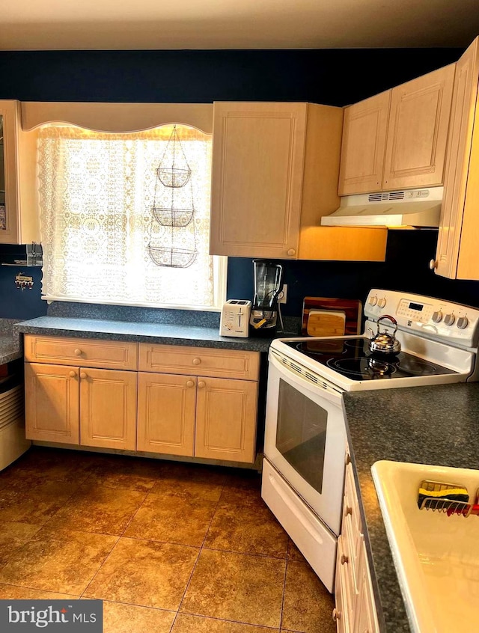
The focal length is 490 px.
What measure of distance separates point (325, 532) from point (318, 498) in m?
0.13

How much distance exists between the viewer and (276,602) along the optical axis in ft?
6.55

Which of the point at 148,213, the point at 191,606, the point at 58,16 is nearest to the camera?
the point at 191,606

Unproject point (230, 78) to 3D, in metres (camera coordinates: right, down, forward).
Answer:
(-0.06, -1.45, 2.99)

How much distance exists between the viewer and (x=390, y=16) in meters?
2.44

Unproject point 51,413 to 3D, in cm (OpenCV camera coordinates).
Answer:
(-116, 60, 302)

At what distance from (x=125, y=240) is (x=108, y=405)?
1.07 metres

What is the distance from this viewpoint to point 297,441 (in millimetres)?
2279

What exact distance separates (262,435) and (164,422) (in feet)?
1.99

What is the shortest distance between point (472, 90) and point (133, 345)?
82.2 inches

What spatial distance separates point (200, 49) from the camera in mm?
2969

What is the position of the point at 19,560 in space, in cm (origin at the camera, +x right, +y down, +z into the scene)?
(-98, 108, 217)

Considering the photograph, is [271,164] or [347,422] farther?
[271,164]

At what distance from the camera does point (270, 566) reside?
86.7 inches

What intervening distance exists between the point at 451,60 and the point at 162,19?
1.63 m

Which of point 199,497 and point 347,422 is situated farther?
point 199,497

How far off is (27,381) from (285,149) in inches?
81.3

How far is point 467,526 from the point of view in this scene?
1.19 meters

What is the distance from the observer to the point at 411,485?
1.24 metres

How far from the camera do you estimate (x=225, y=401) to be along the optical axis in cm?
282

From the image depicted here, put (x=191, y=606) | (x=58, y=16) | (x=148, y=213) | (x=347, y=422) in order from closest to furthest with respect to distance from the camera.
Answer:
(x=347, y=422)
(x=191, y=606)
(x=58, y=16)
(x=148, y=213)

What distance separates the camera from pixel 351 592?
1.47 m

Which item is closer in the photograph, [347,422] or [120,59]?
[347,422]
